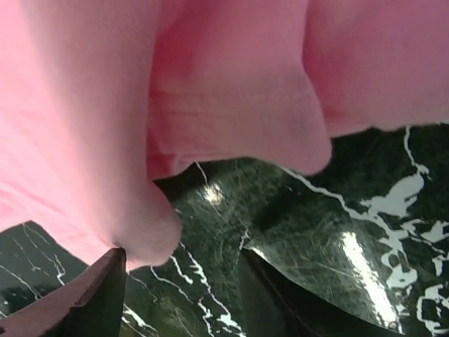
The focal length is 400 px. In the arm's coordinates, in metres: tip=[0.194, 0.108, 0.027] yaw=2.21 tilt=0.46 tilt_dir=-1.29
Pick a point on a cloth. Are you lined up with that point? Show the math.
Cloth: at (32, 90)
Spot straight below the gripper: (200, 225)
Gap right in the picture ≈ -0.059 m
Gap up in the picture ≈ 0.054 m
Picture right, in the arm's axes = (cos(yaw), sin(yaw)) = (cos(2.21), sin(2.21)) = (-0.597, 0.803)
Picture up, in the arm's axes = (-sin(yaw), cos(yaw)) = (-0.803, -0.597)
Move = gap right * picture right + gap up * picture up = -0.059 * (-0.597, 0.803) + 0.054 * (-0.803, -0.597) = (-0.008, -0.080) m
Goal = tip + move = (0.194, 0.108) + (-0.008, -0.080) = (0.186, 0.028) m
Distance to move = sqrt((-0.008)^2 + (-0.080)^2) = 0.080 m
Lined up (within 0.02 m)? 0.080 >= 0.02, so no
